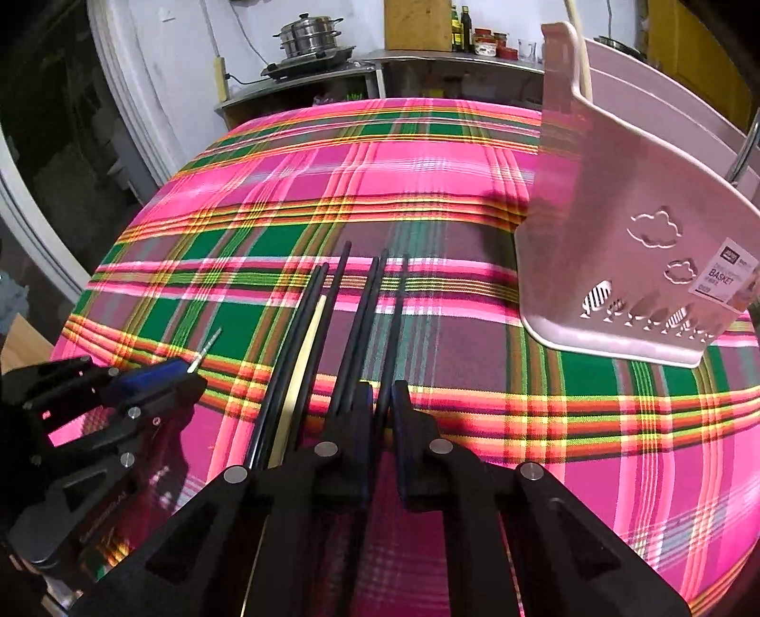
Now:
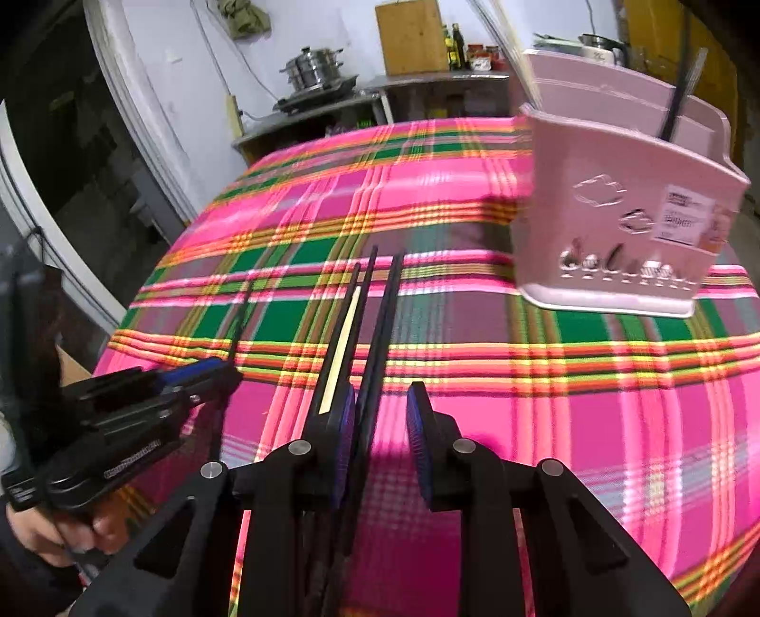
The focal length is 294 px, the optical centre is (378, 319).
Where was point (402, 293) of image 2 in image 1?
[379, 310]
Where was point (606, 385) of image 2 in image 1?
[608, 449]
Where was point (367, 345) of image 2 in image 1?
[332, 377]
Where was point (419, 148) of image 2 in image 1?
[413, 126]
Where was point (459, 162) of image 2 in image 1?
[458, 147]
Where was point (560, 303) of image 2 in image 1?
[569, 345]
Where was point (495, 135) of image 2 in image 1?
[499, 123]
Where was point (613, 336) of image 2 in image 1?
[622, 388]
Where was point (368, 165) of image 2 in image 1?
[353, 140]
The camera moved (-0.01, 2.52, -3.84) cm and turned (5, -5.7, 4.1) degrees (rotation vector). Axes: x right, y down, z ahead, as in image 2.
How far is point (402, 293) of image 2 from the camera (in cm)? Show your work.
Match in image 1: (379, 310)
Lens distortion: small
Without the rotation = (379, 310) rotated by (-5, 5.7, -4.1) degrees = (409, 335)
Shift in y = 335 − 293 = 42 px
Pixels from centre = 335 − 319 = 16 px
Depth = (focal length × move down − pixels from centre × move ahead) ÷ shift = (294 × 2.52 − 16 × (-3.84)) ÷ 42 = (740.88 − (-61.44)) ÷ 42 = 802.32 ÷ 42 = 19.1 cm
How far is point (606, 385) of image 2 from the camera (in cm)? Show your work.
Match in image 1: (608, 449)
Lens distortion: too large to triangulate
Depth ≈ 11.6 cm
